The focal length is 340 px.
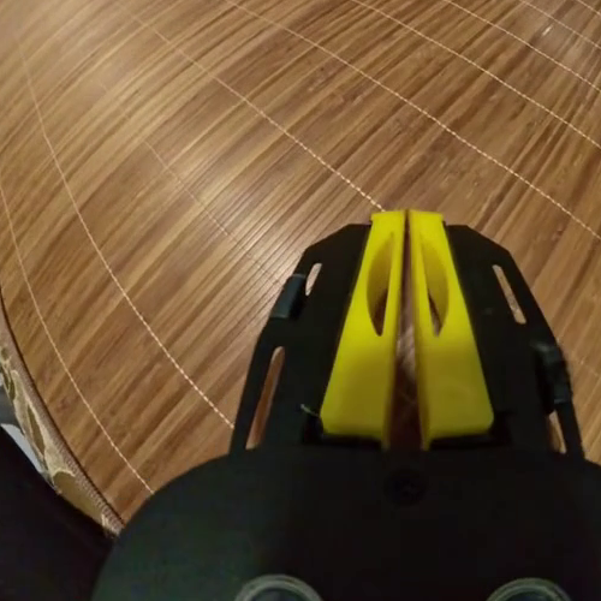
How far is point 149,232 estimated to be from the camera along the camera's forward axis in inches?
8.79

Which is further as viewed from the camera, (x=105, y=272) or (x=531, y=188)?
(x=105, y=272)

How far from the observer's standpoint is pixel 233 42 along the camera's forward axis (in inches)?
9.46

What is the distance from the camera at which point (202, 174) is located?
22.0 centimetres

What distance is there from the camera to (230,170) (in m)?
0.22

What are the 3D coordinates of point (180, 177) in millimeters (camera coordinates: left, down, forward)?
(86, -79, 223)

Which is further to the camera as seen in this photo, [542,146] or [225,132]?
[225,132]

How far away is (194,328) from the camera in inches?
8.19

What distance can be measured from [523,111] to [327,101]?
0.14m

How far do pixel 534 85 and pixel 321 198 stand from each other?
0.614 feet

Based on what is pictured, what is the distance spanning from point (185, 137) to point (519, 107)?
0.25 metres

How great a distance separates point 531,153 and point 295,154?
0.16m

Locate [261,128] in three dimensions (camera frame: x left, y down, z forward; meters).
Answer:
(0.033, -0.116, 0.218)

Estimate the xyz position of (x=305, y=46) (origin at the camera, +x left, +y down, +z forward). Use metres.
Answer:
(0.008, -0.200, 0.225)

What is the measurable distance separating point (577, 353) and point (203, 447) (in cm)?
22.4

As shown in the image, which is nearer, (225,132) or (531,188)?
(531,188)

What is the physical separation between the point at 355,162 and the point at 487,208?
0.09 metres

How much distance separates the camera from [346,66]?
213 millimetres

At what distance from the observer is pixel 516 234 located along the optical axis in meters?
0.17

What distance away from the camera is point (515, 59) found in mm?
181

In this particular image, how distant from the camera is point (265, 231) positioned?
206mm
